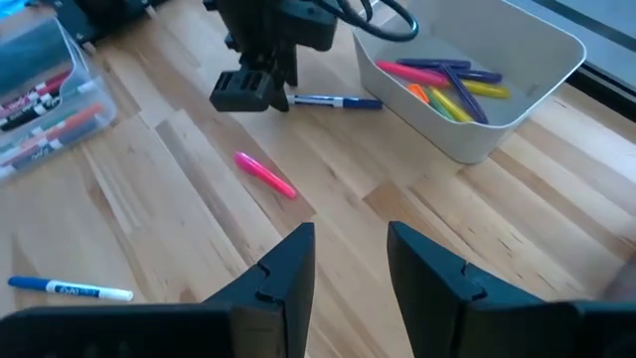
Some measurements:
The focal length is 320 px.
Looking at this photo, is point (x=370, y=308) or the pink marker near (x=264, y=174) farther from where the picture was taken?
pink marker near (x=264, y=174)

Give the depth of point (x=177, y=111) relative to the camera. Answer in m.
0.417

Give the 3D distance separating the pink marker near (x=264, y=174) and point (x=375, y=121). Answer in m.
0.141

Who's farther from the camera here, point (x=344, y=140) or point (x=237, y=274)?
point (x=344, y=140)

